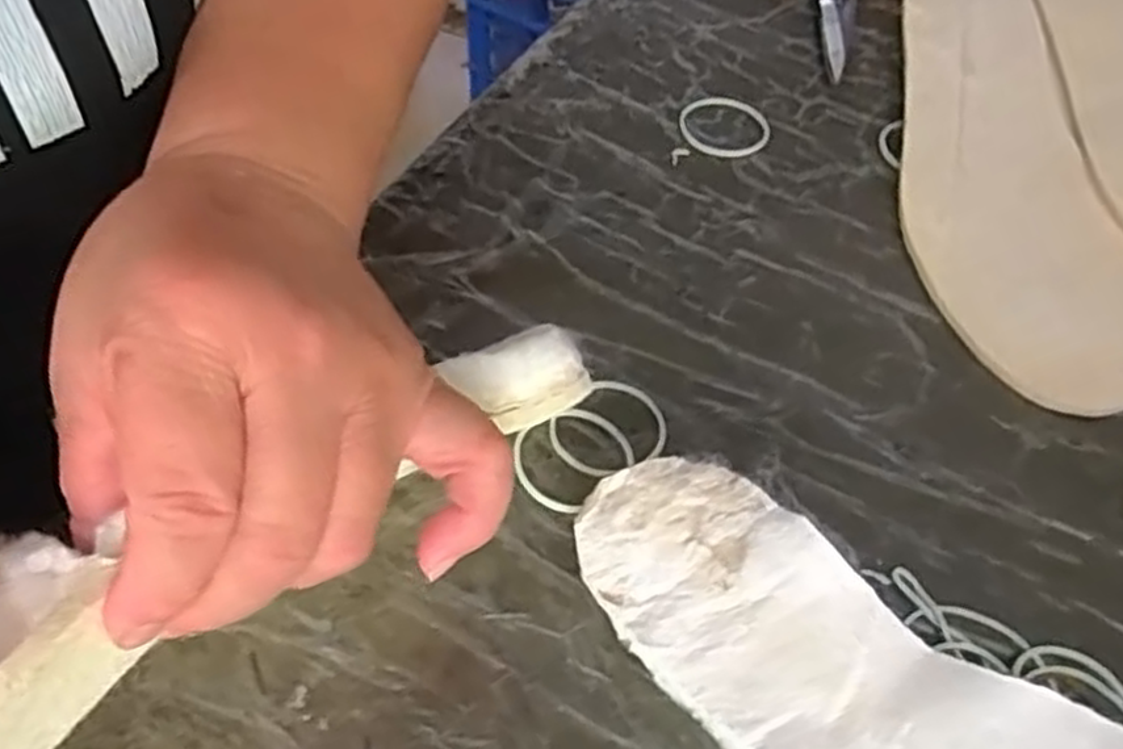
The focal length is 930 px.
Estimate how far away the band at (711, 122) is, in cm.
43.2
